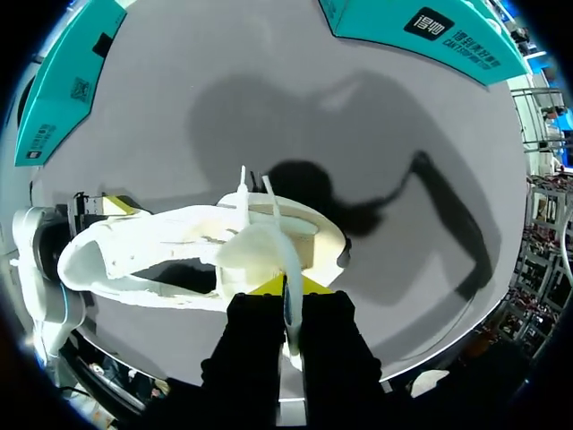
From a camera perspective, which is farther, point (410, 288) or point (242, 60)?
point (410, 288)

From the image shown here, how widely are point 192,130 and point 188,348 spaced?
32.1 centimetres

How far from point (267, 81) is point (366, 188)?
0.153 m

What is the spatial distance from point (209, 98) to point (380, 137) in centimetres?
18.8

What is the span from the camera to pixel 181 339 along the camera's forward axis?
0.208 m

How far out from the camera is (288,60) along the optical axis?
16.3cm

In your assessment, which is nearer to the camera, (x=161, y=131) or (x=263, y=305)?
(x=263, y=305)

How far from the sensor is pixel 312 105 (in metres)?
0.172

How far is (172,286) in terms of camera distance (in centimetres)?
16.9

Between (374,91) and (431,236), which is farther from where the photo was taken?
(431,236)

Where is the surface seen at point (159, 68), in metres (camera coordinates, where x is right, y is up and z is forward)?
(-0.173, 0.183, 0.155)

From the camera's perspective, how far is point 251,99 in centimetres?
16.9

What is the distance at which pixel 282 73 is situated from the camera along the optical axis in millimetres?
166

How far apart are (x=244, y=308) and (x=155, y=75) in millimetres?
281

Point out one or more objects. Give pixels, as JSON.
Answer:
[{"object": "tongue", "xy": [269, 246]}]

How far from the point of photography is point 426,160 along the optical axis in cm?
18.3

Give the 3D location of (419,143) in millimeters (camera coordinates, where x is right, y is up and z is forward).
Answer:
(154, 75, 180)

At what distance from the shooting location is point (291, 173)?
18.1 centimetres
